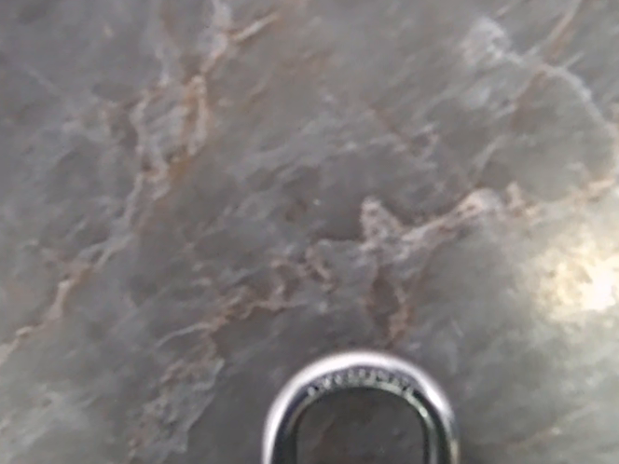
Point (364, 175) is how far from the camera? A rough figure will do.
8 cm
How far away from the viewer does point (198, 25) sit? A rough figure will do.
8 cm
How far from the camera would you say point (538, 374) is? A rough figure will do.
9 cm
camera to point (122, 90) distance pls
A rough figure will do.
8 cm
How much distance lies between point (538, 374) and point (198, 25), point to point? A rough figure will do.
6 cm
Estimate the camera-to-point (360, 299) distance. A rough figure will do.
9 cm
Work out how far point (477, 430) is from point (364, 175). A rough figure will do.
4 cm
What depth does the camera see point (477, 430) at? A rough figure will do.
9 cm
